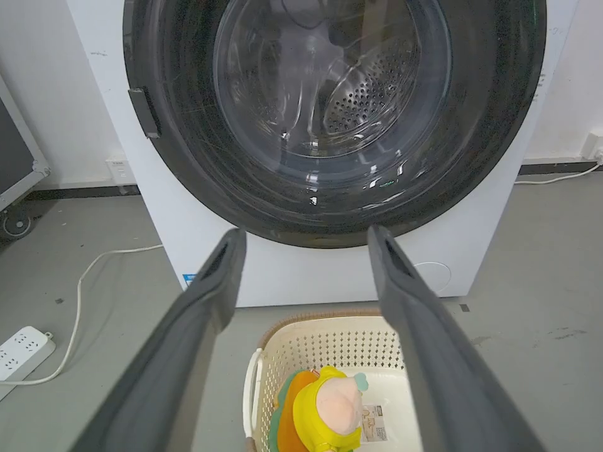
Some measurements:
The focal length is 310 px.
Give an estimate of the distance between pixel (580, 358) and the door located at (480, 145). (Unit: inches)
20.0 in
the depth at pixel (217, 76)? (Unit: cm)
40.4 cm
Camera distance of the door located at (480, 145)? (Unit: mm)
389 mm
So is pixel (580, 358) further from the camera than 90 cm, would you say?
no
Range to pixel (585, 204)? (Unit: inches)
36.1 in
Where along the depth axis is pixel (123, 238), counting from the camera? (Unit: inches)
38.4 in
